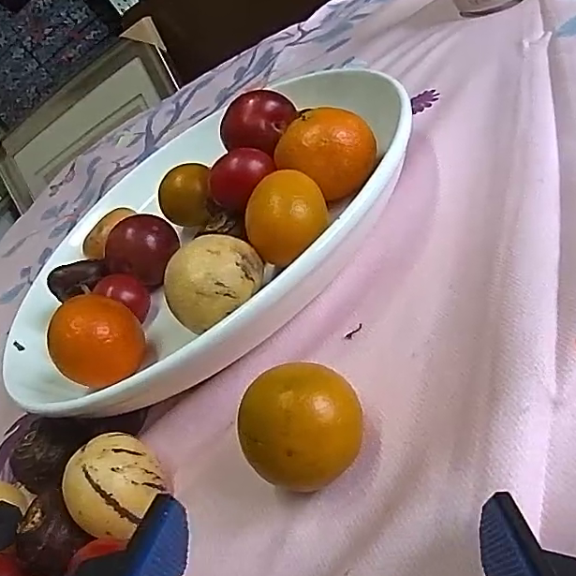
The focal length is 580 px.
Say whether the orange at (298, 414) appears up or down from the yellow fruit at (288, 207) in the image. down
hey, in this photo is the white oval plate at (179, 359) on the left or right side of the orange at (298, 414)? left
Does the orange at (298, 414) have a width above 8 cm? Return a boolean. false
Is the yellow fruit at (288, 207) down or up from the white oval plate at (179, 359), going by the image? up
